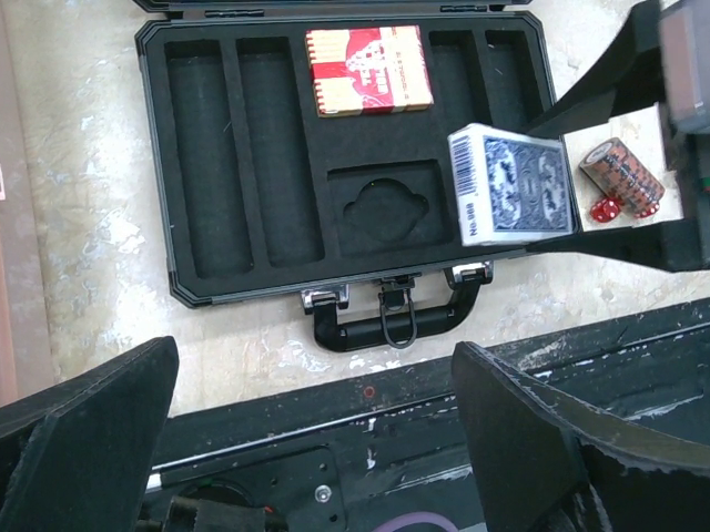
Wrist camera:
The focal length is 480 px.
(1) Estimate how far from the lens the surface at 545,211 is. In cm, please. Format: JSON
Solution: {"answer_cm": 29.5}
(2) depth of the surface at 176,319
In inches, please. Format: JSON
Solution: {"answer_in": 14.7}
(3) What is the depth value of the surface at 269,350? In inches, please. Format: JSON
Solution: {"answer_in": 15.3}
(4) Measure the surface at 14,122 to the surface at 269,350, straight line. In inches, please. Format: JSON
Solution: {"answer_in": 9.8}
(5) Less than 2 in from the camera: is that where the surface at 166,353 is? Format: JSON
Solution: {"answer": false}
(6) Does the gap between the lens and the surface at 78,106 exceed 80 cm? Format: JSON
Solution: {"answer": false}
